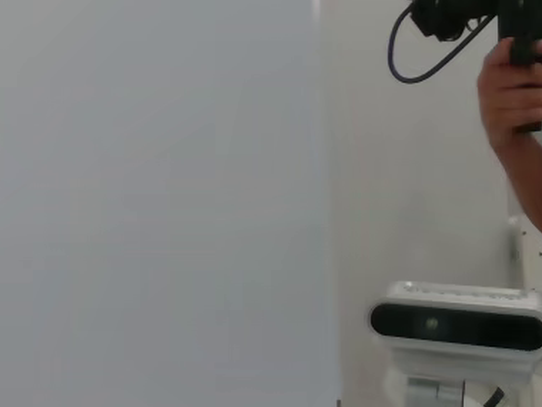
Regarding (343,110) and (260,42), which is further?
(343,110)

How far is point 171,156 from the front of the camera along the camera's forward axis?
2.588ft

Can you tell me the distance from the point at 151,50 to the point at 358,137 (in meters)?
0.725

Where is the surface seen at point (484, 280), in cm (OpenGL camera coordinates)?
(34.8, -12.7, -145.6)

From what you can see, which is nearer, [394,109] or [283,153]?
[283,153]

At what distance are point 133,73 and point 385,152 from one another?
29.25 inches

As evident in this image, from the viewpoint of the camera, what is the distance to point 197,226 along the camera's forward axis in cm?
78.5

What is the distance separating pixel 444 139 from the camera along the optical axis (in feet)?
4.778

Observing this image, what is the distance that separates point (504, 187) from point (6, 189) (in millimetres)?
912

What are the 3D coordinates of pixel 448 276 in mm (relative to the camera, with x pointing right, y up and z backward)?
(289, -120, -1448)

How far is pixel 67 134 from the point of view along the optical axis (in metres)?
0.797

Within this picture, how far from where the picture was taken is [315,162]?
0.778m

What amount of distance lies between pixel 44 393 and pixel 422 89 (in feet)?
2.917

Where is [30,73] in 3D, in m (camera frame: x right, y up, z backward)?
(-0.222, 0.120, -0.799)

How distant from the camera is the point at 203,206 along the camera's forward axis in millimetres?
785

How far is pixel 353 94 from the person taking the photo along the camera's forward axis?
1.472m

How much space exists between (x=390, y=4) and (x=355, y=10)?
55 mm

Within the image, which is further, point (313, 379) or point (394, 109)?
point (394, 109)

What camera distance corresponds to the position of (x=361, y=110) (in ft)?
4.824

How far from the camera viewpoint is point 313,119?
0.779 meters

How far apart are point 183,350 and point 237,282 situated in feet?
0.265
